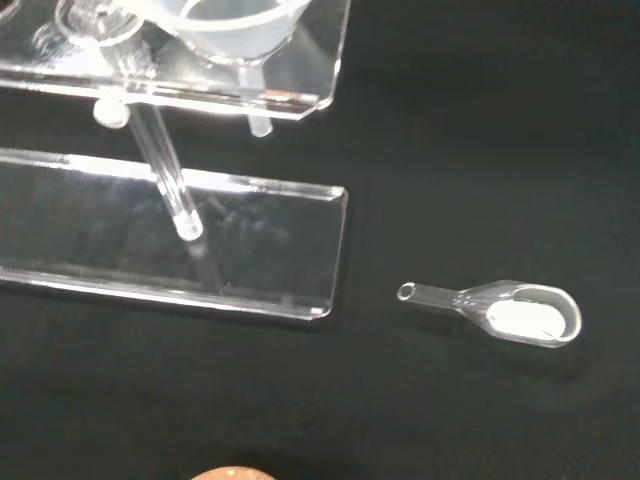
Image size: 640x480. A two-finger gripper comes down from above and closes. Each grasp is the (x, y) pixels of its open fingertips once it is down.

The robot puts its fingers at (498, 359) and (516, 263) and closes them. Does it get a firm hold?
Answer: Yes

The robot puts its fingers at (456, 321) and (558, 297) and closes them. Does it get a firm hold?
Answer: No

